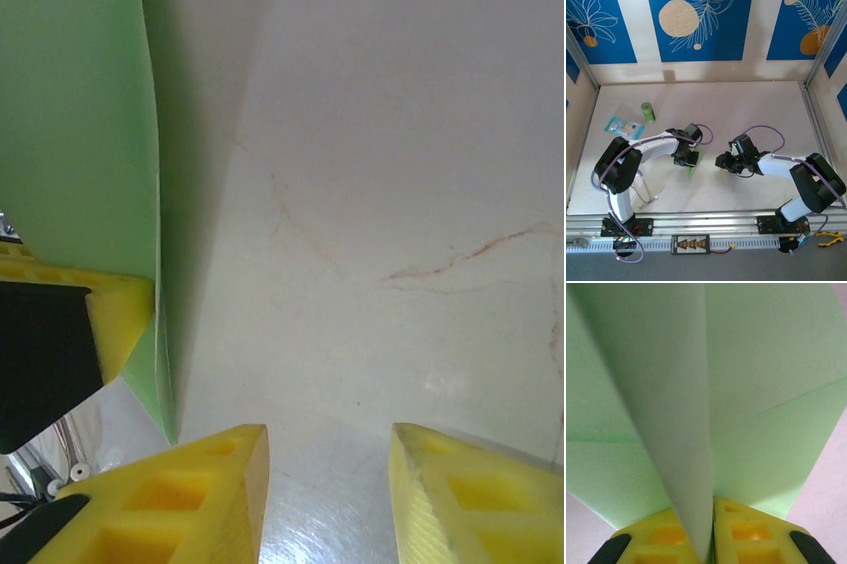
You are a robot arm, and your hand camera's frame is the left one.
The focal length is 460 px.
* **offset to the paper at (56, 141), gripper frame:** 91 millimeters left / 46 millimeters up / 87 millimeters forward.
